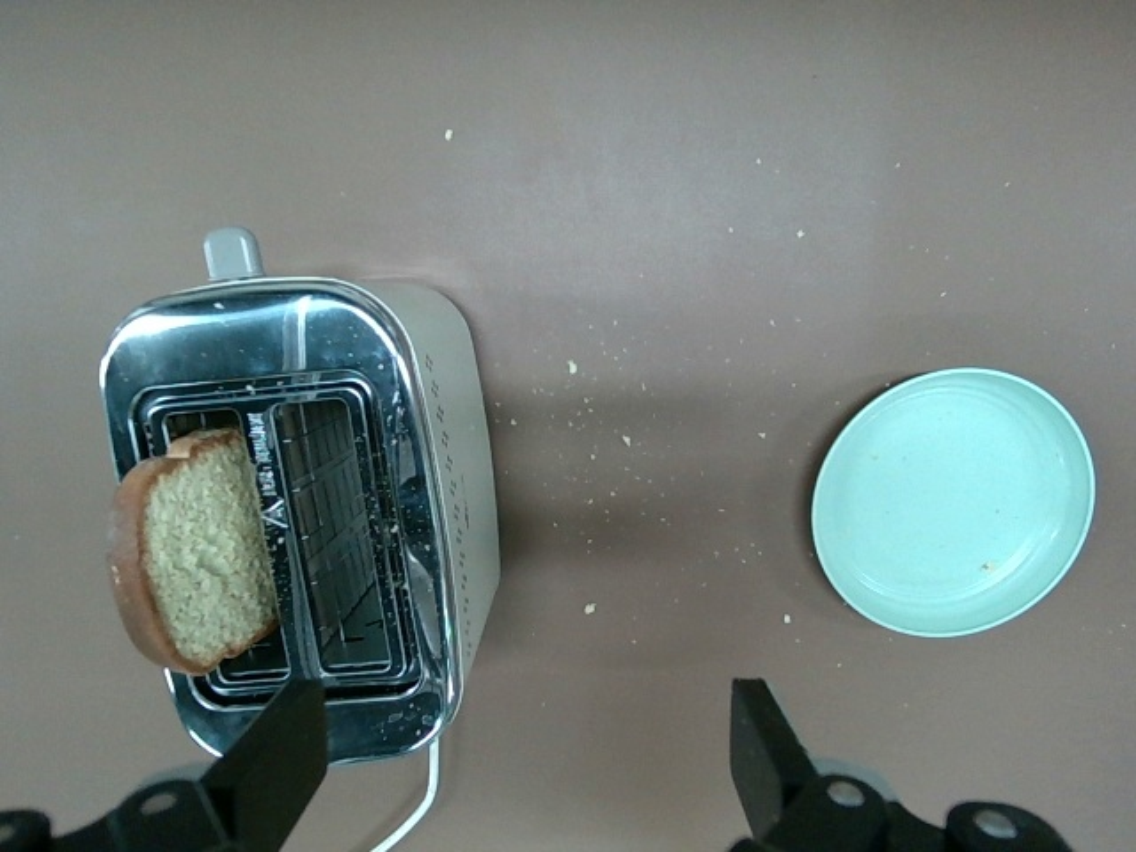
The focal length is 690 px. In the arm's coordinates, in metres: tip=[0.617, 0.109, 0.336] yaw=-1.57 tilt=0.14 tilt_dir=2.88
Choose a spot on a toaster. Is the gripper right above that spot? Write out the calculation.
Toaster: pixel (348, 386)
Spot straight below the gripper: (576, 414)
Offset right in the picture ≈ -0.097 m
Offset up in the picture ≈ 0.051 m
Picture right, in the arm's axes = (cos(yaw), sin(yaw)) = (cos(-1.57), sin(-1.57)) = (0.001, -1.000)
Picture up, in the arm's axes = (-sin(yaw), cos(yaw)) = (1.000, 0.001)
Move = offset right × picture right + offset up × picture up = -0.097 × (0.001, -1.000) + 0.051 × (1.000, 0.001) = (0.051, 0.097) m
New position = tip + move = (0.617, 0.109) + (0.051, 0.097) = (0.668, 0.206) m
Length of the move = √(0.051² + 0.097²) = 0.110 m
Lined up (within 0.02 m)? 0.110 ≥ 0.02, so no
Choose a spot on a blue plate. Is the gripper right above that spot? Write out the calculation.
Blue plate: pixel (952, 497)
Spot straight below the gripper: (576, 414)
Offset right in the picture ≈ 0.275 m
Offset up in the picture ≈ -0.066 m
Picture right, in the arm's axes = (cos(yaw), sin(yaw)) = (cos(-1.57), sin(-1.57)) = (0.001, -1.000)
Picture up, in the arm's axes = (-sin(yaw), cos(yaw)) = (1.000, 0.001)
Move = offset right × picture right + offset up × picture up = 0.275 × (0.001, -1.000) + (-0.066) × (1.000, 0.001) = (-0.066, -0.275) m
New position = tip + move = (0.617, 0.109) + (-0.066, -0.275) = (0.551, -0.166) m
Length of the move = √((-0.066)² + (-0.275)²) = 0.283 m
Lined up (within 0.02 m)? 0.283 ≥ 0.02, so no
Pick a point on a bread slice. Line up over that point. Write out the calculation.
Bread slice: pixel (190, 567)
Spot straight below the gripper: (576, 414)
Offset right in the picture ≈ -0.167 m
Offset up in the picture ≈ -0.026 m
Picture right, in the arm's axes = (cos(yaw), sin(yaw)) = (cos(-1.57), sin(-1.57)) = (0.001, -1.000)
Picture up, in the arm's axes = (-sin(yaw), cos(yaw)) = (1.000, 0.001)
Move = offset right × picture right + offset up × picture up = -0.167 × (0.001, -1.000) + (-0.026) × (1.000, 0.001) = (-0.026, 0.167) m
New position = tip + move = (0.617, 0.109) + (-0.026, 0.167) = (0.591, 0.276) m
Length of the move = √((-0.026)² + 0.167²) = 0.169 m
Lined up before the move (within 0.02 m)? 0.169 ≥ 0.02, so no
